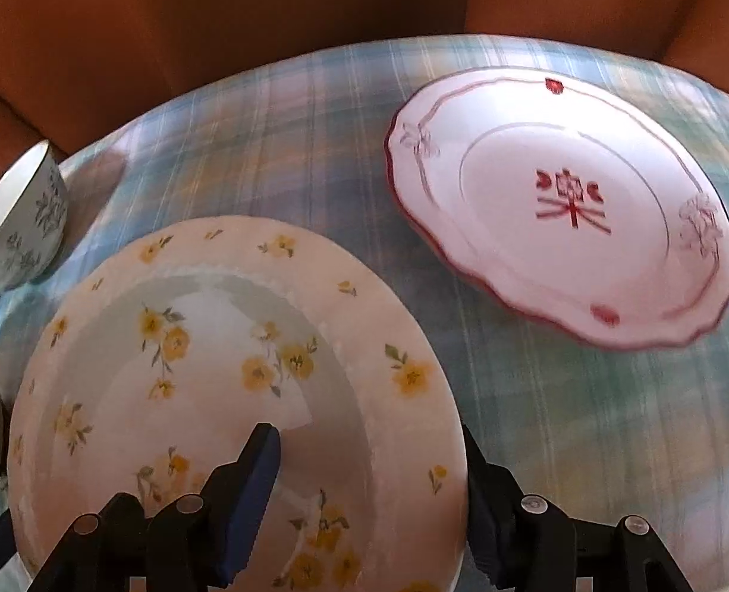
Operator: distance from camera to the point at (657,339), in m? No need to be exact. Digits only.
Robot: 0.09
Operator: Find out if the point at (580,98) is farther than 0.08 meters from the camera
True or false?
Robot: True
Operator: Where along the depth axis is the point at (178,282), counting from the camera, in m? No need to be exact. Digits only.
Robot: 0.13
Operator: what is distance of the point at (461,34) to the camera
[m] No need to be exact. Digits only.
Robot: 0.24
